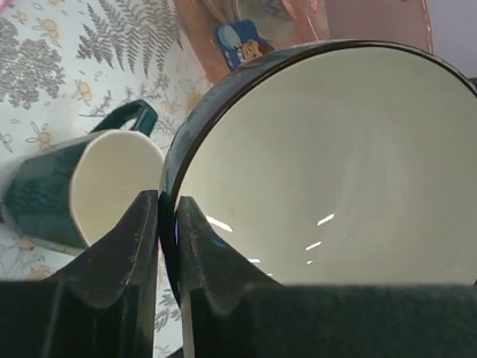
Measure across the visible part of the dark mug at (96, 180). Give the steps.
Real size ≈ 11.8 cm
Edge pixels: (16, 227), (157, 146)
Size in pixels = sqrt((157 - 16)^2 + (227 - 146)^2) = 163 px
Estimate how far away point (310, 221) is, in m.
0.18
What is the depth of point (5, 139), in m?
0.34
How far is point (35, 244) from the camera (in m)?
0.35
